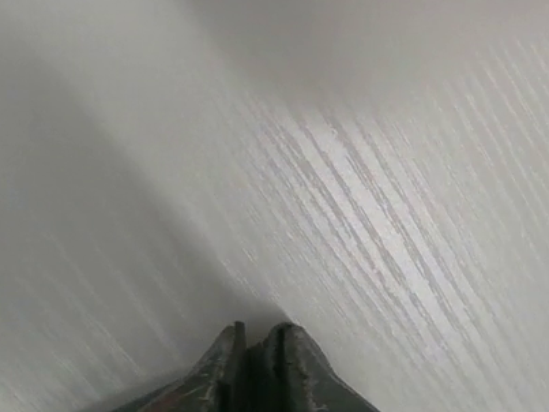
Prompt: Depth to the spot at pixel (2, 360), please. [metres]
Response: The spot at pixel (2, 360) sits about 0.142 m away.

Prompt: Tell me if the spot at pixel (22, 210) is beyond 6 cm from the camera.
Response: yes

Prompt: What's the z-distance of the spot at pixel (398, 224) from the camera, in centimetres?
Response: The depth is 15.4 cm.

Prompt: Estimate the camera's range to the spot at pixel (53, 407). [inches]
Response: I'd say 5.7 in.

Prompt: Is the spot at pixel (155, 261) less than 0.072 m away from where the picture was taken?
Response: no

